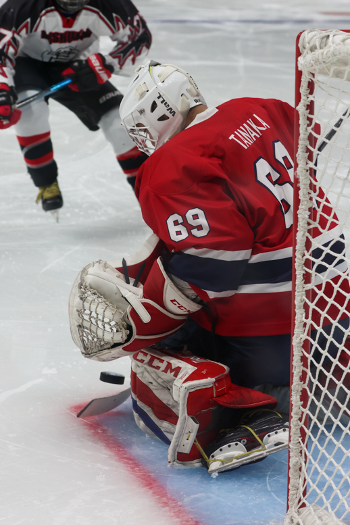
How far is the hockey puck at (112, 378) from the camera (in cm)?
976.0
